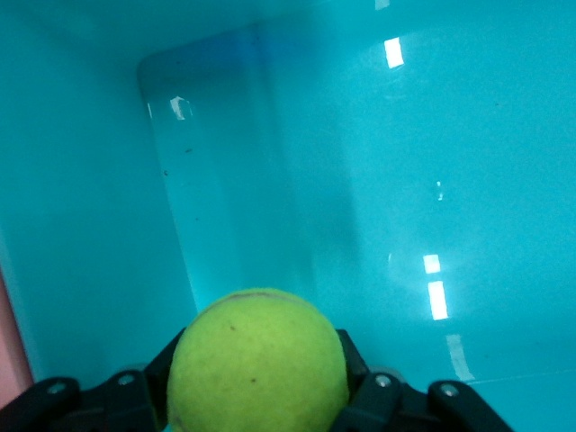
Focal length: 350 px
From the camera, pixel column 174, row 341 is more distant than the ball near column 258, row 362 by 40 mm.
